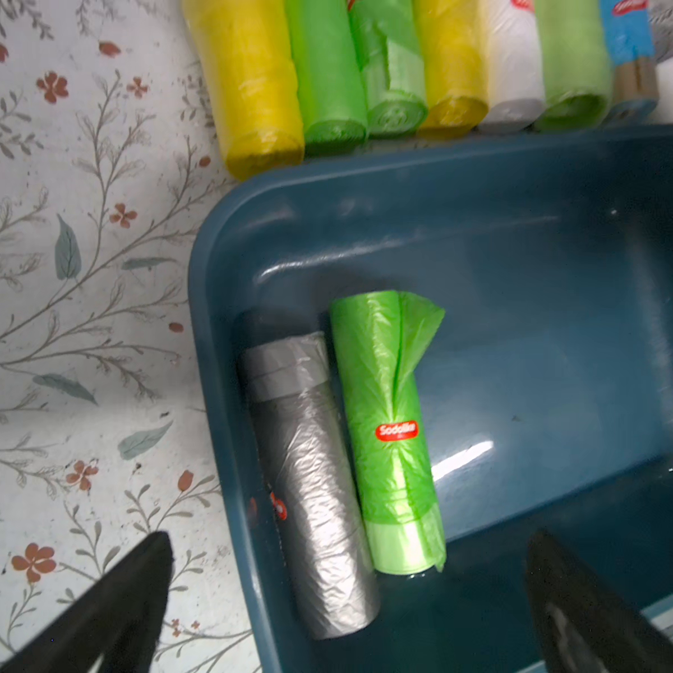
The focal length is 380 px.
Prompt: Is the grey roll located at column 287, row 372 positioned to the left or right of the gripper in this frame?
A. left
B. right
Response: A

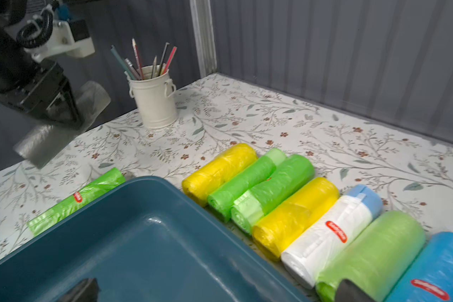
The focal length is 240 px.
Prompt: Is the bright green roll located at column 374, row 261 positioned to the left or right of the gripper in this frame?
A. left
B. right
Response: B

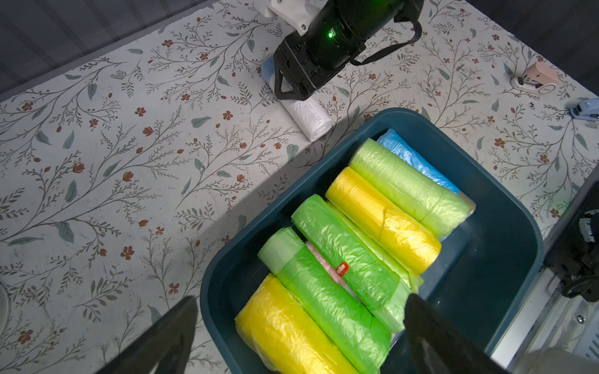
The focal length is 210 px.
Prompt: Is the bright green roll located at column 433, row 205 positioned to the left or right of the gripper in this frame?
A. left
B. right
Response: B

